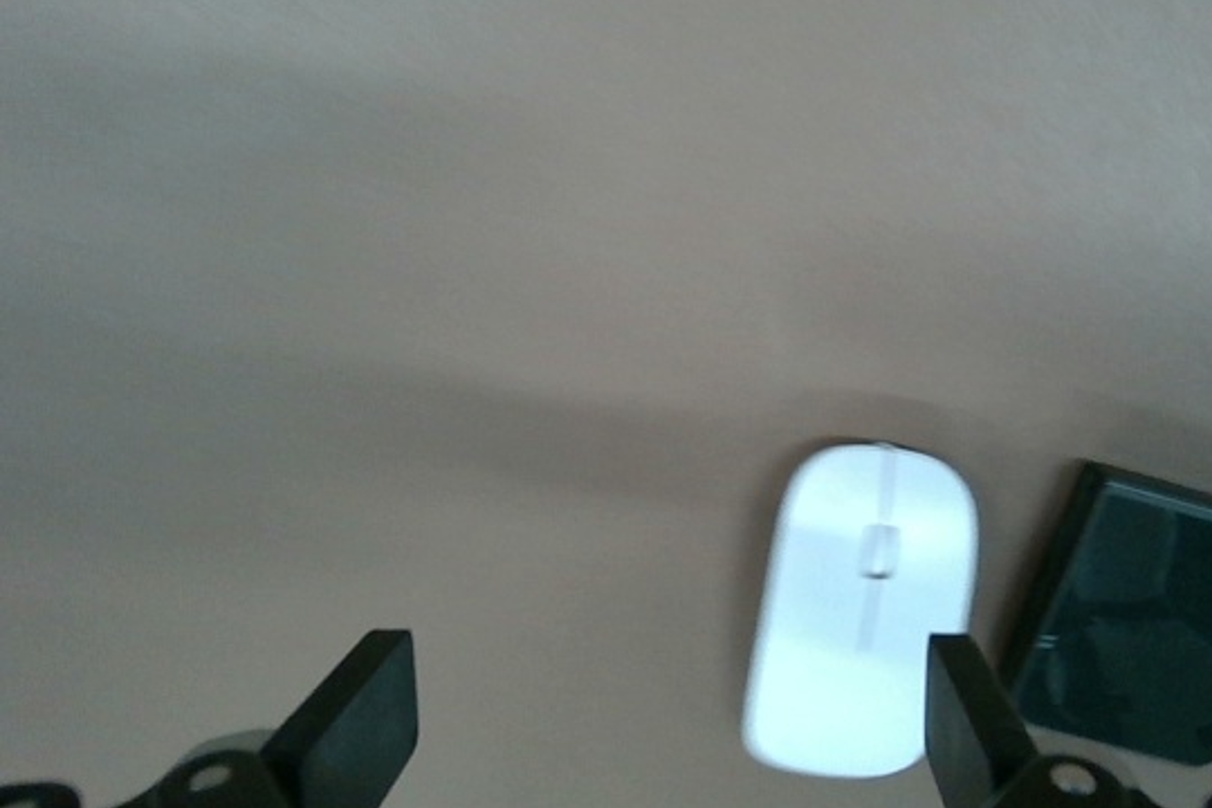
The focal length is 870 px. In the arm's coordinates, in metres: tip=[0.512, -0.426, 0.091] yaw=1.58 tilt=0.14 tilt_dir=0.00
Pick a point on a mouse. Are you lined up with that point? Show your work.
Mouse: at (876, 535)
Spot straight below the gripper: (690, 493)
Error right in the image ≈ 0.053 m
Error up in the image ≈ -0.008 m
Image right, in the arm's axes = (cos(yaw), sin(yaw)) = (cos(1.58), sin(1.58)) = (-0.009, 1.000)
Image up, in the arm's axes = (-sin(yaw), cos(yaw)) = (-1.000, -0.009)
Move = error right * image right + error up * image up = 0.053 * (-0.009, 1.000) + (-0.008) * (-1.000, -0.009) = (0.008, 0.053) m
New position = tip + move = (0.512, -0.426) + (0.008, 0.053) = (0.520, -0.373) m
Distance to move = sqrt(0.008^2 + 0.053^2) = 0.054 m
Lined up (within 0.02 m)? 0.054 >= 0.02, so no
